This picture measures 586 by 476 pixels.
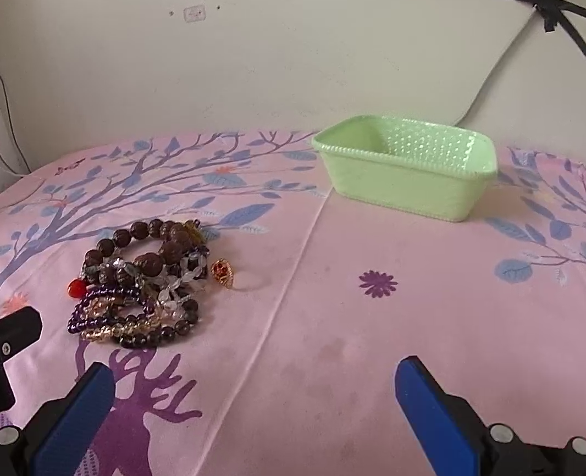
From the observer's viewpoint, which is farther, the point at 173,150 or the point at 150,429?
the point at 173,150

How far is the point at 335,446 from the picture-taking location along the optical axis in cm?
13.2

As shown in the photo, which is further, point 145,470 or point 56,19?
point 56,19

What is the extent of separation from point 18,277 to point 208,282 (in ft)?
0.69

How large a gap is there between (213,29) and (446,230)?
16.25 inches

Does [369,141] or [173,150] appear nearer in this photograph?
[369,141]

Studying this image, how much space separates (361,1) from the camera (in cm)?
36.1

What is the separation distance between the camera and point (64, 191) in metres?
0.42

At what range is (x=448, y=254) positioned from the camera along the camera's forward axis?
0.24m

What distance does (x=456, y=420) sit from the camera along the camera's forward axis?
0.236 feet

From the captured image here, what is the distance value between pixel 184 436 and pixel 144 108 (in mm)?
538

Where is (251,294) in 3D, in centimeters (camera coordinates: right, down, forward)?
(-2.7, 3.7, 21.9)

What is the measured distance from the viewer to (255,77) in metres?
0.46

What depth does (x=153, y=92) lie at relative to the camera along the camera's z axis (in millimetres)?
497

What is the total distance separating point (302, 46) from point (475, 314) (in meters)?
0.40

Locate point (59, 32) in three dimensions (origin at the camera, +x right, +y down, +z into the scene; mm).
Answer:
(-417, -408, 434)

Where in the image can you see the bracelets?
(141, 280)

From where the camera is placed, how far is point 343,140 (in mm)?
376
